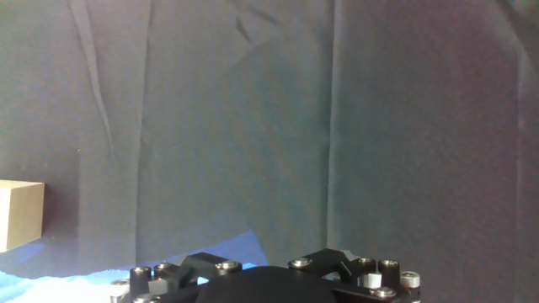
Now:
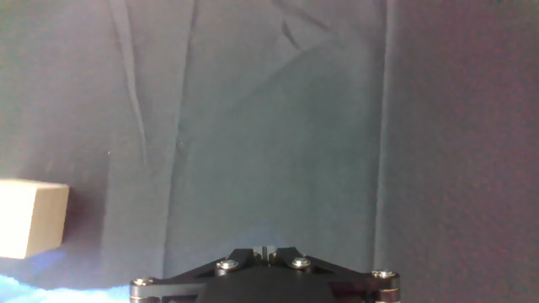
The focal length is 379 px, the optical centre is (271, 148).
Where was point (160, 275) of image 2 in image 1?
[134, 260]
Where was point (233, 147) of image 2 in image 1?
[195, 140]
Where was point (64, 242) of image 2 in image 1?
[44, 235]
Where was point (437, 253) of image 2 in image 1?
[384, 228]
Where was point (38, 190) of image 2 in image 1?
[12, 191]
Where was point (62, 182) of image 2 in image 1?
[38, 180]
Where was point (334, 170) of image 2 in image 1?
[290, 157]
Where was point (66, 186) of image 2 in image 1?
[42, 184]
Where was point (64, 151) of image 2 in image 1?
[36, 151]
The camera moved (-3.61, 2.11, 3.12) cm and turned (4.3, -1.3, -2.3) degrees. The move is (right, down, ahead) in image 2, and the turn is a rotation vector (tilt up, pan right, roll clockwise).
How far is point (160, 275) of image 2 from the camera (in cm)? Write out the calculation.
In image 1: (134, 260)
Lens distortion: small
Corrected for the turn = (134, 260) rotated by (-4.3, 1.3, 2.3) degrees = (135, 285)
Parallax in x = 135 - 160 = -25 px
Pixels from centre = 135 - 271 = -136 px
Depth = (focal length × move right - pixels from centre × move ahead) / parallax = (379 × (-3.61) - (-136) × 3.12) / (-25) = (-1368.19 - (-424.32)) / (-25) = -943.87 / (-25) = 37.8 cm
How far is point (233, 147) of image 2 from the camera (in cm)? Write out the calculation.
In image 1: (195, 140)
Lens distortion: small
Corrected for the turn = (195, 140) rotated by (-4.3, 1.3, 2.3) degrees = (204, 166)
Parallax in x = 204 - 233 = -29 px
Pixels from centre = 204 - 271 = -67 px
Depth = (focal length × move right - pixels from centre × move ahead) / parallax = (379 × (-3.61) - (-67) × 3.12) / (-29) = (-1368.19 - (-209.04)) / (-29) = -1159.15 / (-29) = 40.0 cm
